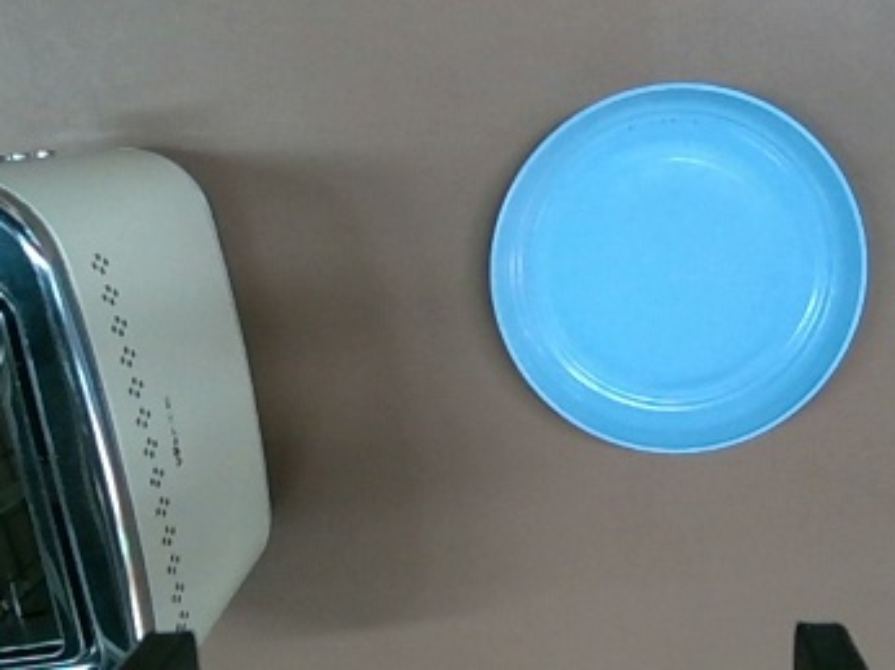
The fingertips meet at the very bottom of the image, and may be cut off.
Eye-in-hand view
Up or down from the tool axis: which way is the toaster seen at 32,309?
Up
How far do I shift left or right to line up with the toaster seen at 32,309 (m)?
Left 0.189 m
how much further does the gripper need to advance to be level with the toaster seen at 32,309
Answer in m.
Approx. 0.210 m
